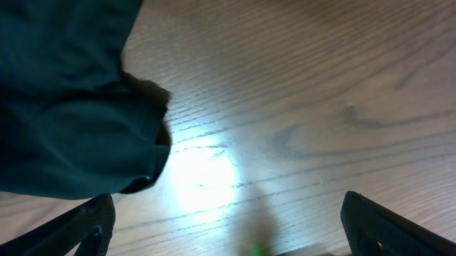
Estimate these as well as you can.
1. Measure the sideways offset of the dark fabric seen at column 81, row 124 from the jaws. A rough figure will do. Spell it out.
Fourteen centimetres left.
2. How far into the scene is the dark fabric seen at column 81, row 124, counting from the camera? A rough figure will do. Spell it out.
Twenty-one centimetres.
